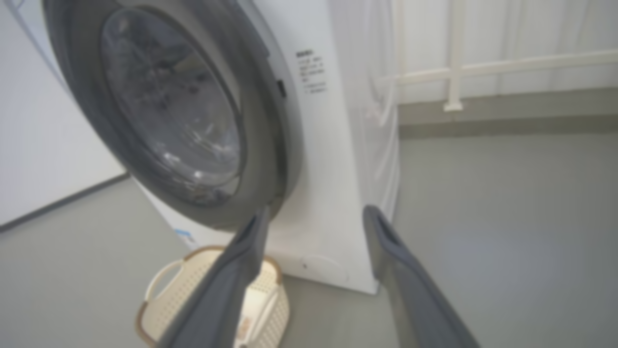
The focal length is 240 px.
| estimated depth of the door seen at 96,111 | 43.9 centimetres |
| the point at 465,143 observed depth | 84.7 centimetres |
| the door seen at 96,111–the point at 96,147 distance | 116.4 centimetres |
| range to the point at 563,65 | 72.6 centimetres |
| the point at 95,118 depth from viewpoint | 43.8 centimetres |
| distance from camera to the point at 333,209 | 37.1 centimetres |
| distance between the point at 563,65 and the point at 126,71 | 121.8 centimetres |
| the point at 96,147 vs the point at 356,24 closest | The point at 356,24 |
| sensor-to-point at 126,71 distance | 40.2 centimetres |
